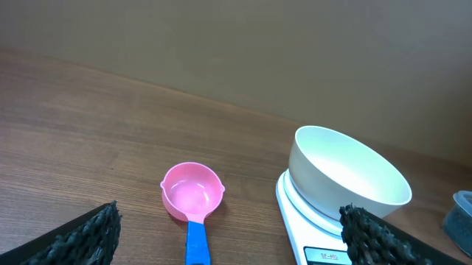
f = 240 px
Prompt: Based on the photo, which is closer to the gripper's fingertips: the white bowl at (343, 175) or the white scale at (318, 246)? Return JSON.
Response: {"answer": "white scale"}

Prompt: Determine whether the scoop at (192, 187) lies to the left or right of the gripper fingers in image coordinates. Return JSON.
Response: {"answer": "left"}

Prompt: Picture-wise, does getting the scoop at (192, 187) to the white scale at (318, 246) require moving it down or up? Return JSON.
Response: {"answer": "down"}

